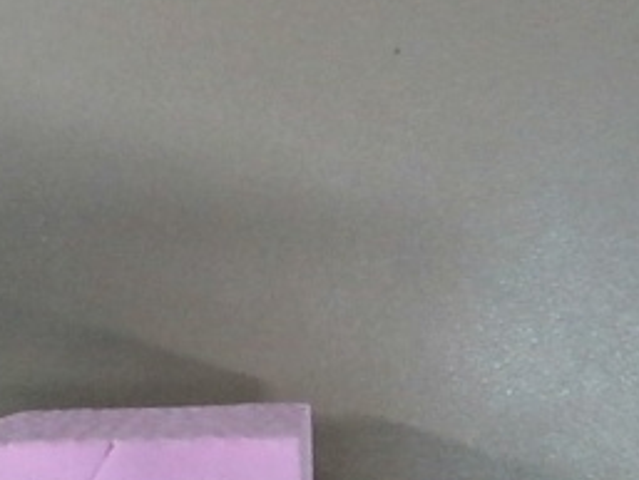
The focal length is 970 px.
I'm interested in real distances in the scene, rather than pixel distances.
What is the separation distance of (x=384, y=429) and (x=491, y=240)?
4.7 centimetres

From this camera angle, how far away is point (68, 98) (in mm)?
217

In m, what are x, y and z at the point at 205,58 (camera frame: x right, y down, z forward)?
(-0.026, -0.041, 0.218)

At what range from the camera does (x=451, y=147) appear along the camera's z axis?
21.6cm

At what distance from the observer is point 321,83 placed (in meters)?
0.217

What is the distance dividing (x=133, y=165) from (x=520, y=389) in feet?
0.322

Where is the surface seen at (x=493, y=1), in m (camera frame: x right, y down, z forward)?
(0.037, -0.052, 0.218)

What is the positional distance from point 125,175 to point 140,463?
10.0 cm

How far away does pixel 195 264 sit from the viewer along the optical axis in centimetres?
21.5

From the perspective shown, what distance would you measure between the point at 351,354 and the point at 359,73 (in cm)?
6.2

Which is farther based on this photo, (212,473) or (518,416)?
(518,416)

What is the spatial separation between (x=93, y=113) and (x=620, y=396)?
5.14 inches

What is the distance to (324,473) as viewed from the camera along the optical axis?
0.212 metres

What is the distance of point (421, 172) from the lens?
0.216 metres

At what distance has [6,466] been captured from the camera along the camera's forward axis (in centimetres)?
12.8

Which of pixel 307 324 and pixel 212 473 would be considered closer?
pixel 212 473

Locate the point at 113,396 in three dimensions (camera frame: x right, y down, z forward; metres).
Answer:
(-0.047, 0.035, 0.213)

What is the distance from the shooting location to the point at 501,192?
0.707 ft

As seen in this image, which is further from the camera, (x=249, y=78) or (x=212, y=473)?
(x=249, y=78)

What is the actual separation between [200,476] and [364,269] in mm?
92

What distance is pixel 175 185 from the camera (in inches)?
8.50
